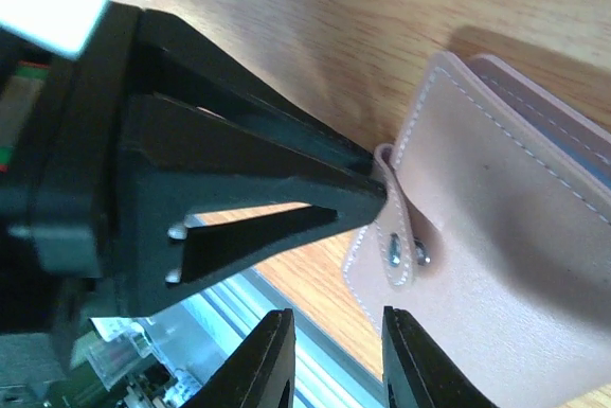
In the left-right direction, the card holder at [523, 236] is displaced from the claw by 4.1 centimetres to the right.
The up/down move of the end effector in its own frame that lines it up with the card holder at [523, 236] is 2.1 centimetres up.
The forward distance from the fingertips along the gripper's axis to the card holder at [523, 236] is 0.7 centimetres.
